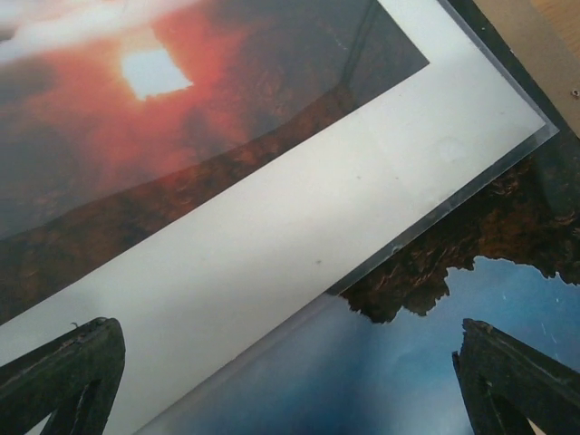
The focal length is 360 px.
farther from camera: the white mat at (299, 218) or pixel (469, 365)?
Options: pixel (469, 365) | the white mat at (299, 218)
the white mat at (299, 218)
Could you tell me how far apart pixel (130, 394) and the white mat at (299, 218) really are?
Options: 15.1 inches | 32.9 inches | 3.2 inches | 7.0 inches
3.2 inches
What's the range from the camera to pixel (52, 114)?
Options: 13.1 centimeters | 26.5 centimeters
13.1 centimeters
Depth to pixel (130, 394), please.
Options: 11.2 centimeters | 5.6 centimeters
11.2 centimeters
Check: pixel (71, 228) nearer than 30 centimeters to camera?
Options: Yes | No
Yes
